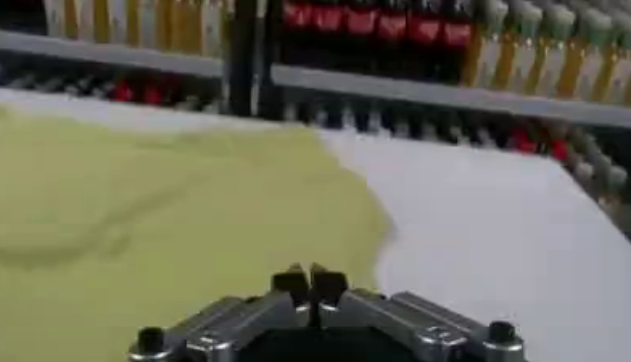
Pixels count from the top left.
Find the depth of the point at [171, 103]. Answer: Maybe 51.7in.
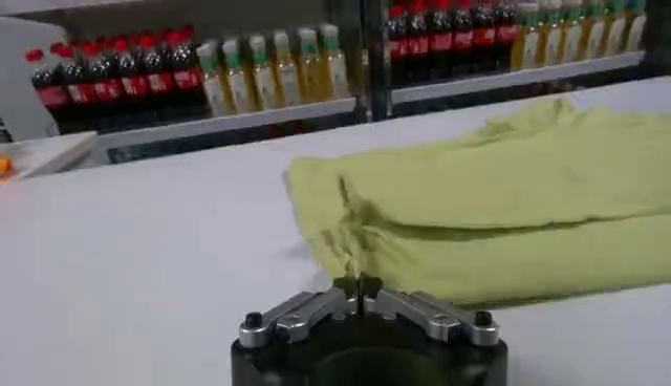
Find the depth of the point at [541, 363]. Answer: Maybe 6.9in.
